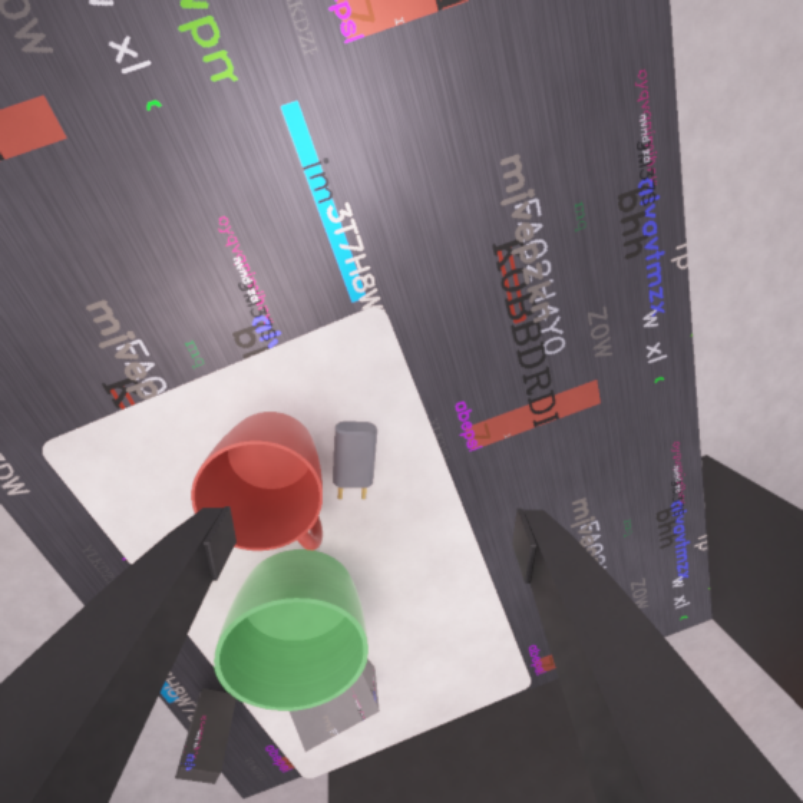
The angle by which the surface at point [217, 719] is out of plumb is 0°.
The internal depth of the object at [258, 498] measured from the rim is 6.4 centimeters.
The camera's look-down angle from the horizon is 68°.
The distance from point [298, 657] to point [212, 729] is 9.7 centimeters.
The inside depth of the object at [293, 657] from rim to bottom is 5.7 centimeters.
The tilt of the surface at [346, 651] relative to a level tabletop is 84°.
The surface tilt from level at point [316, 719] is 37°.
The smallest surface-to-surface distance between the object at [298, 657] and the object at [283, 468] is 3.1 centimeters.
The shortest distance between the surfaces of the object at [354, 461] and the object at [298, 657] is 5.7 centimeters.
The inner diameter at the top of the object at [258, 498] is 7.7 centimeters.
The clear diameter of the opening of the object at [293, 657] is 10.6 centimeters.
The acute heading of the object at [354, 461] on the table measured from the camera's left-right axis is 85°.
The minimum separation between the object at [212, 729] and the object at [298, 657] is 7.4 centimeters.
